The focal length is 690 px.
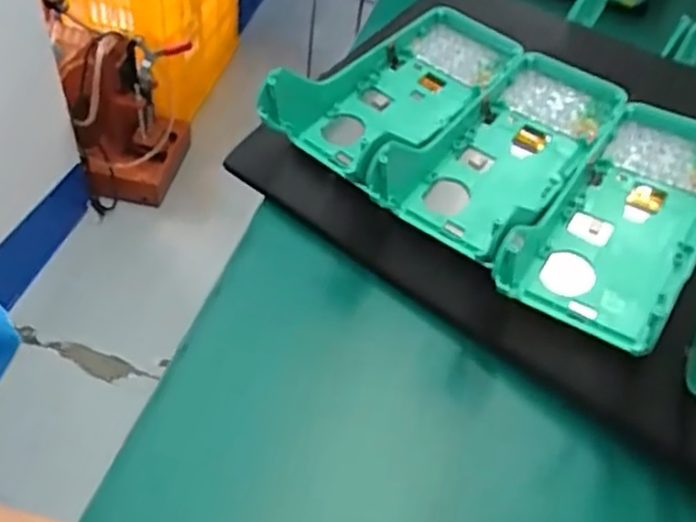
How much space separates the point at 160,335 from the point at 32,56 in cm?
59.6

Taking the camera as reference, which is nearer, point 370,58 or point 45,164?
point 370,58

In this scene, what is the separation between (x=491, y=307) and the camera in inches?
13.82

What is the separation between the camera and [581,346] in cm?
33.5

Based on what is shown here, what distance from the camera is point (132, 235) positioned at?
1.43 metres

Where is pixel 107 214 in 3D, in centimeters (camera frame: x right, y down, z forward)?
(-48.8, -9.4, 141.4)

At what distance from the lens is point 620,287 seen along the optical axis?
13.59 inches

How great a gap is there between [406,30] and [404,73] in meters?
0.03

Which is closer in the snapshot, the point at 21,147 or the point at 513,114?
the point at 513,114

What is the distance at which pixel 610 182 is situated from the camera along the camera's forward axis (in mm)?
388

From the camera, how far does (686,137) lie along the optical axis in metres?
0.39

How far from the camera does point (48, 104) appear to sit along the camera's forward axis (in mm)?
1228

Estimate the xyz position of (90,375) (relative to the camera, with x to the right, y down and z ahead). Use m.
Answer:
(-0.427, 0.189, 1.156)

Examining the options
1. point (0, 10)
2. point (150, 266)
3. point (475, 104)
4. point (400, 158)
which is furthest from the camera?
point (150, 266)

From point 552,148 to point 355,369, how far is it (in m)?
0.18

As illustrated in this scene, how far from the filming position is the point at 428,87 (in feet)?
1.46

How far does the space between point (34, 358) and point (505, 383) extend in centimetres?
100.4

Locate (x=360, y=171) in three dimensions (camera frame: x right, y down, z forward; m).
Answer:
(0.007, -0.046, 0.355)

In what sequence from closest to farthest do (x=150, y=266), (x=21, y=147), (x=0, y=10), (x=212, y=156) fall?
1. (x=0, y=10)
2. (x=21, y=147)
3. (x=150, y=266)
4. (x=212, y=156)

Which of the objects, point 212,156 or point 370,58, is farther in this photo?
point 212,156

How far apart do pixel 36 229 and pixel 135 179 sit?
0.21 meters

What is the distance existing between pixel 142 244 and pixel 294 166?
109.1 centimetres

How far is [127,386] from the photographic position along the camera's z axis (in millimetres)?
1158
